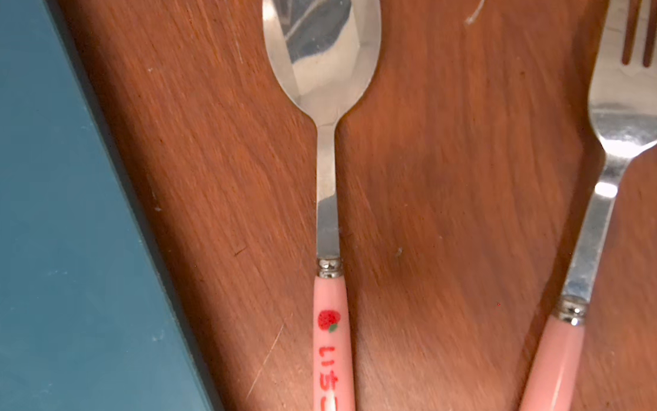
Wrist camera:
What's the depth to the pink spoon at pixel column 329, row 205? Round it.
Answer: roughly 0.12 m
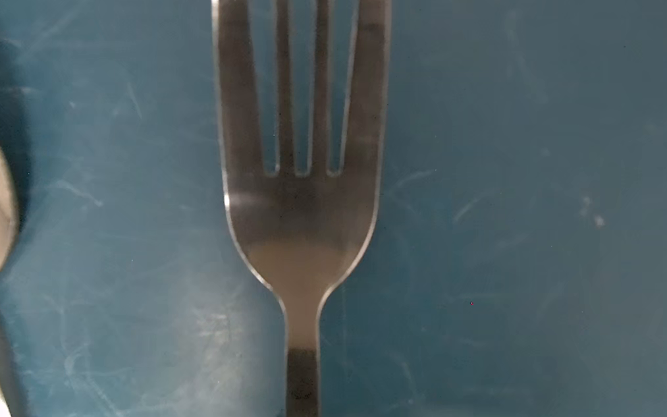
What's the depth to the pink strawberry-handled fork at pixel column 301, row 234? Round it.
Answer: roughly 0.08 m
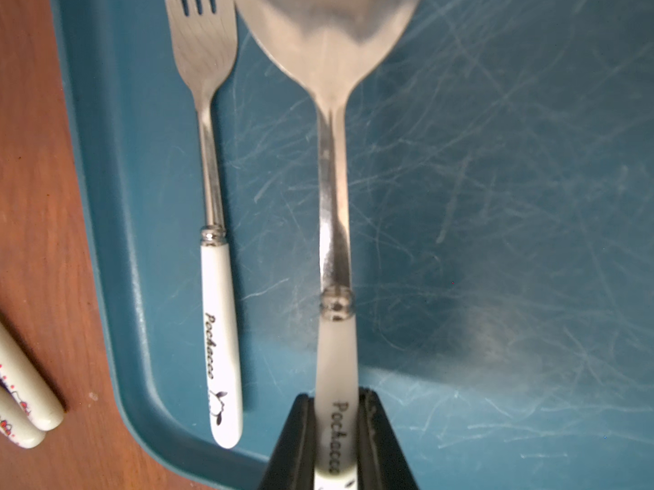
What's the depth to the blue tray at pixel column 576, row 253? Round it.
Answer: roughly 0.09 m
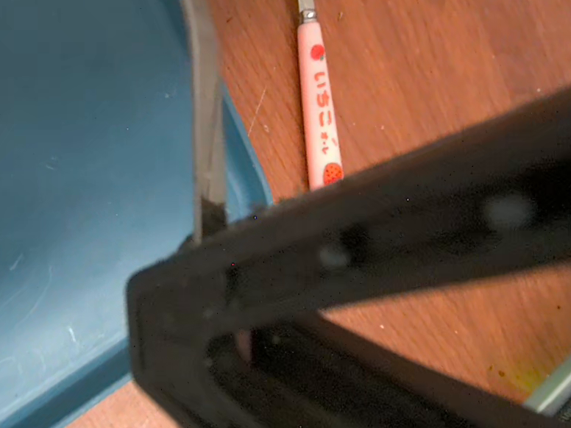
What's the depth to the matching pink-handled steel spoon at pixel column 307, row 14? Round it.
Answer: roughly 0.21 m
